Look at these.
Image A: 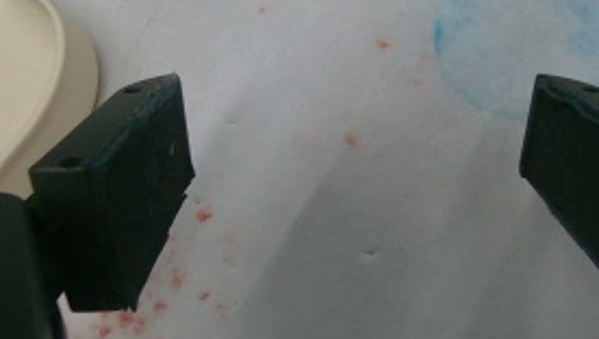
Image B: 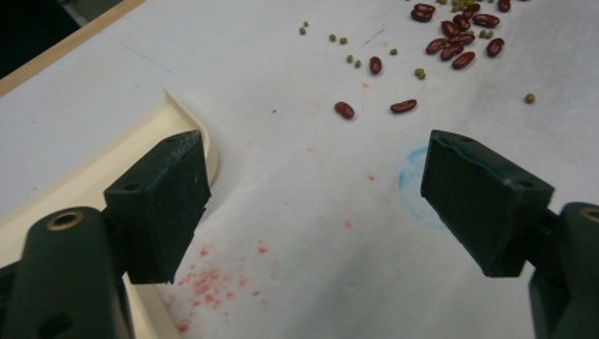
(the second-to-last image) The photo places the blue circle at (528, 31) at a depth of 11.6 cm.
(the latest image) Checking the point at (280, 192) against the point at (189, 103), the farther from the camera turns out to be the point at (189, 103).
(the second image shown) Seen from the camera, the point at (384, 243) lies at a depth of 14.4 cm.
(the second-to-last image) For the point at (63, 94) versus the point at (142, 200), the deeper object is the point at (63, 94).
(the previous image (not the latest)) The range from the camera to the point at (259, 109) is 13.6 cm.
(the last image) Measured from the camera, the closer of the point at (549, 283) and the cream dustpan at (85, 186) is the point at (549, 283).
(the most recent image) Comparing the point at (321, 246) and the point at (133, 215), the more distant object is the point at (321, 246).
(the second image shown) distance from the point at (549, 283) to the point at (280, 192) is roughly 12.5 cm
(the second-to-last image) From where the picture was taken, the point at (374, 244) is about 11.5 cm away.
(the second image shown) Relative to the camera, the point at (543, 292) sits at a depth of 6.4 cm.
